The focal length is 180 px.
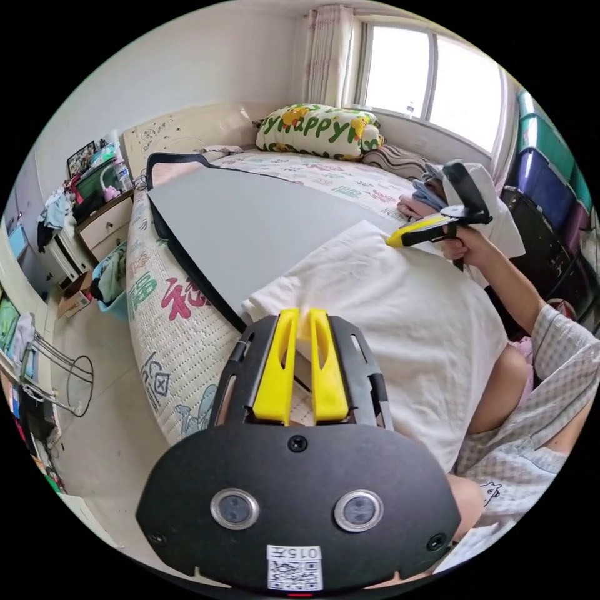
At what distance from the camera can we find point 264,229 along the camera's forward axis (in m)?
0.365

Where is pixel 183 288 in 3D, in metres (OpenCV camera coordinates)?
(-0.212, -0.029, 0.271)

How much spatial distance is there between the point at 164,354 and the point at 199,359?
6.6 centimetres

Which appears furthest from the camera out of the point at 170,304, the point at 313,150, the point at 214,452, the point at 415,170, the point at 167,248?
the point at 313,150

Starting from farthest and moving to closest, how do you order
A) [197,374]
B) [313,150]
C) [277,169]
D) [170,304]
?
[313,150] > [277,169] > [170,304] > [197,374]

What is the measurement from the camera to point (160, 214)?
457 millimetres

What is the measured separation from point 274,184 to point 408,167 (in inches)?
47.02

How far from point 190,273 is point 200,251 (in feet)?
0.184

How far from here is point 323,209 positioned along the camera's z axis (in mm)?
437

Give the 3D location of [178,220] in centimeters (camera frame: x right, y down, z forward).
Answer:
(-36.6, -24.9, 40.8)

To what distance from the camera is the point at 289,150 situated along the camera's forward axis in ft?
4.089

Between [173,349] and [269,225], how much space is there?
1.029ft

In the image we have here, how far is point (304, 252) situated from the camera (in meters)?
0.315

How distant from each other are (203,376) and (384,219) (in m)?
0.548

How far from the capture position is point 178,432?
147 mm

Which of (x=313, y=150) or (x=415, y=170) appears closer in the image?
(x=415, y=170)

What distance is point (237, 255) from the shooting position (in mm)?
308

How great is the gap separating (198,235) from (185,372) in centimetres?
30.9

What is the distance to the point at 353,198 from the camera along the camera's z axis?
0.545 meters

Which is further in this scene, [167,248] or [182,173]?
[182,173]

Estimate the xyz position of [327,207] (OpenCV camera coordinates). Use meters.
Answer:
(0.073, -0.270, 0.445)

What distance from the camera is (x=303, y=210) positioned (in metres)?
0.425
